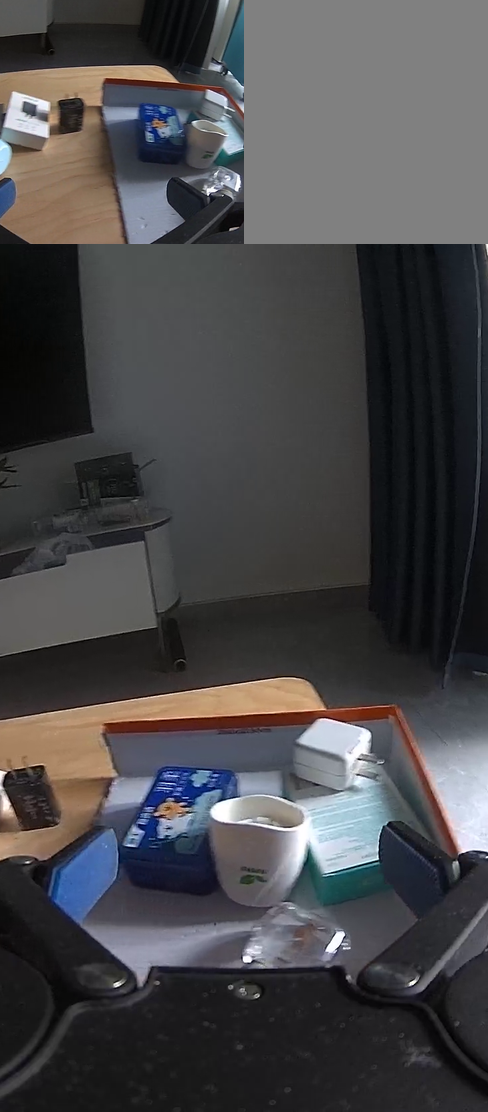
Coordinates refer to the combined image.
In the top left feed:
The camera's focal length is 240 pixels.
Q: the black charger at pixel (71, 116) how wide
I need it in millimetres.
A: roughly 34 mm
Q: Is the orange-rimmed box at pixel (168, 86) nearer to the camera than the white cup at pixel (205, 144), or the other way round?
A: the white cup
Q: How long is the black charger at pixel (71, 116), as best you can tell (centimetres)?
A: roughly 4.9 cm
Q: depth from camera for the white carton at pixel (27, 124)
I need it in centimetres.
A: roughly 28.7 cm
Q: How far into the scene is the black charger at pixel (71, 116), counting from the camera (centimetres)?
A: roughly 31.2 cm
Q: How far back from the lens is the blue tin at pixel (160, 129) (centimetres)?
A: roughly 30.1 cm
